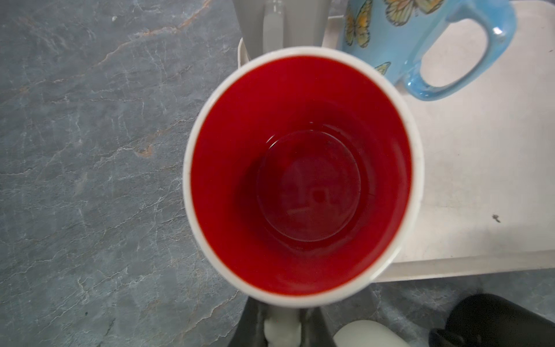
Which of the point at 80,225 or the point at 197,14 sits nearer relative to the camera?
the point at 80,225

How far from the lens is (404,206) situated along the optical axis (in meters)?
0.064

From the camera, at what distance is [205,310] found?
18.6 cm

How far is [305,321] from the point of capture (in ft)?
0.210

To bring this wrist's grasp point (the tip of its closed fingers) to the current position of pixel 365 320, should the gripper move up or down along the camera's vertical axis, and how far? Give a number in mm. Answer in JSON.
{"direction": "down", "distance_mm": 80}

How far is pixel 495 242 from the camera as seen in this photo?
0.619 feet

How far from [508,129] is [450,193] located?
98 millimetres

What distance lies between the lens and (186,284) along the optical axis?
0.191 meters

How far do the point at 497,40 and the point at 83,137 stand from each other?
38.3cm

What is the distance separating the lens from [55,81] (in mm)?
238

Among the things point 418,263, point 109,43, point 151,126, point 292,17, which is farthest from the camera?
point 109,43

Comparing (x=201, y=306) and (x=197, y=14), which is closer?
(x=201, y=306)

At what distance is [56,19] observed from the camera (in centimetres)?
25.6

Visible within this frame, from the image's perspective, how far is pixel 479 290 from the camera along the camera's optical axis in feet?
0.604

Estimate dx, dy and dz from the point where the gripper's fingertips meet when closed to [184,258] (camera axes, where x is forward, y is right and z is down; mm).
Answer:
(102, -100, 31)

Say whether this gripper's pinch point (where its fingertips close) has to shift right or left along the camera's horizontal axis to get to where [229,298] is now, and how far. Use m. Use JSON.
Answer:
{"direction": "left", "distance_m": 0.052}

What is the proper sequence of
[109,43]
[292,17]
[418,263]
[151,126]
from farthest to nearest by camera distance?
[109,43] → [151,126] → [418,263] → [292,17]

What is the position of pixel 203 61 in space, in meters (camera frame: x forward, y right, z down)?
(0.238, -0.099, -0.127)

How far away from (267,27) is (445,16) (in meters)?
0.121

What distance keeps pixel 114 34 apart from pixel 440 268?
0.448m

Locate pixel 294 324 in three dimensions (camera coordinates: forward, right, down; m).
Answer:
(0.064, 0.003, 0.047)

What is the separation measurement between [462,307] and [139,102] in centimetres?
39.2

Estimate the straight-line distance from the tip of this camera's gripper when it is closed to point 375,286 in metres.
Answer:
0.139

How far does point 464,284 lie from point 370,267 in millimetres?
206

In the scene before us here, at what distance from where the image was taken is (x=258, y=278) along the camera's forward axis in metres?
0.069

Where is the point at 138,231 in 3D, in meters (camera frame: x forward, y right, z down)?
(0.202, -0.151, 0.058)
